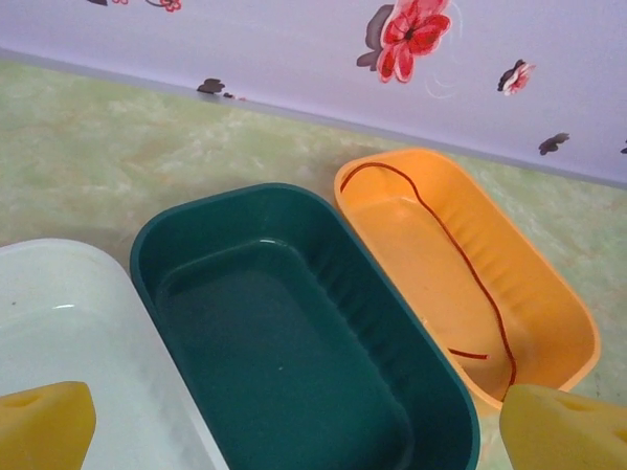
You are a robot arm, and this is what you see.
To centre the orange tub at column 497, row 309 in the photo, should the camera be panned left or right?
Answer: right
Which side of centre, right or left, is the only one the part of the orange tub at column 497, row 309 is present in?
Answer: right
